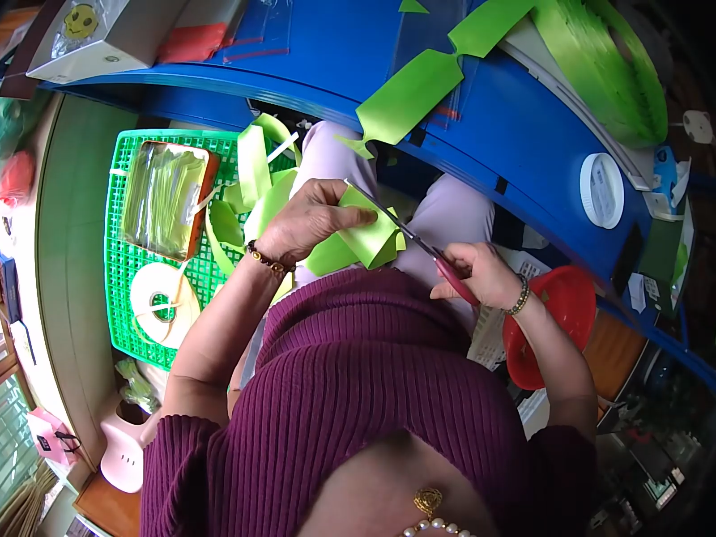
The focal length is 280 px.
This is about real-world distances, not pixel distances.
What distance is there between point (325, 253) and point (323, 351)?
22.4 cm

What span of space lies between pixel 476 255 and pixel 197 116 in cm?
89.9

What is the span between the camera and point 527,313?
0.894 ft

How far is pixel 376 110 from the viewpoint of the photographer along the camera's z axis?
28.9 cm

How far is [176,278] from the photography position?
1.770 ft

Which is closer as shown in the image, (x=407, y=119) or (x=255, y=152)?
(x=407, y=119)

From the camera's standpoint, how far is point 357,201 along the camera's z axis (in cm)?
27.0

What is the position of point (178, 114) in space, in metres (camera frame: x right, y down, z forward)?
(-0.591, -0.539, 0.680)

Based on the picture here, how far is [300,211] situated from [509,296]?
0.238 metres

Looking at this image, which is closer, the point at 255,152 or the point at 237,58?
the point at 237,58

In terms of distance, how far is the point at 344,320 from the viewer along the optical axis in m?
0.293

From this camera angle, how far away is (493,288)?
0.279m

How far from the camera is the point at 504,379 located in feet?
2.212

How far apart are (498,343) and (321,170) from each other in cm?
62.3

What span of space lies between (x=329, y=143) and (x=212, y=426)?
1.311ft

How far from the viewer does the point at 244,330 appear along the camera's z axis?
0.269 m

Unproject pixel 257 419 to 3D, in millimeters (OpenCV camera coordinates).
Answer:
(-65, 101, 155)

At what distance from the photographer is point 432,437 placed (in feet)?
0.526

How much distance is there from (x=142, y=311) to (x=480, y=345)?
0.901m

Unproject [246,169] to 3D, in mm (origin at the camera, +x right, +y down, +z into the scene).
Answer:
(-220, -203, 498)
